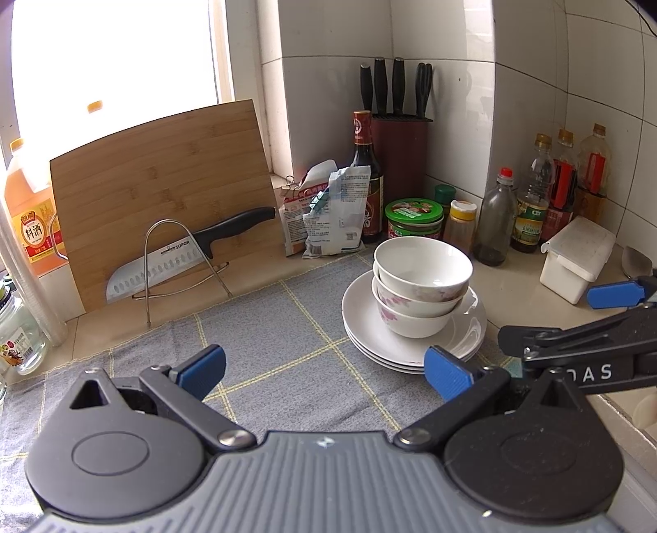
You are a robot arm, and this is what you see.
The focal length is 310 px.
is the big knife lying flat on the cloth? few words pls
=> No, it's in a wire stand.
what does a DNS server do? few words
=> Translates domain names to IP addresses
delta depth the grey checked cloth at pixel (267, 328) vs pixel (447, 392)?
=> 291 millimeters.
Need depth of pixel (304, 203) from the camera.
=> 534 millimeters.
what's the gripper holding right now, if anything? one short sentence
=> The gripper isn't holding anything.
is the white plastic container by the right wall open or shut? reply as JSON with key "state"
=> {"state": "shut"}
